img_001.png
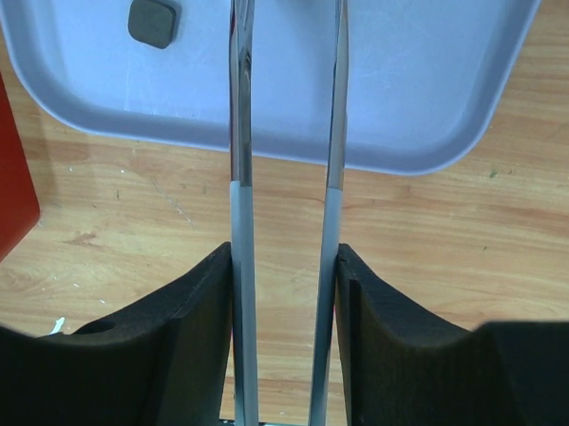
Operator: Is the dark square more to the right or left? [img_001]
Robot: left
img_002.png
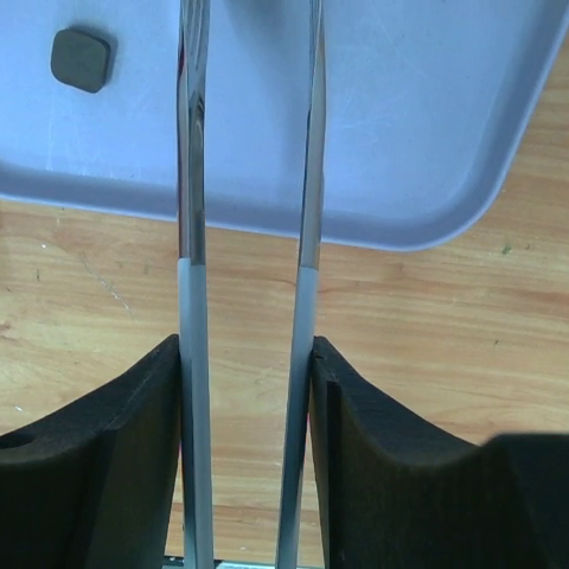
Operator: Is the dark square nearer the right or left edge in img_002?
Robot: left
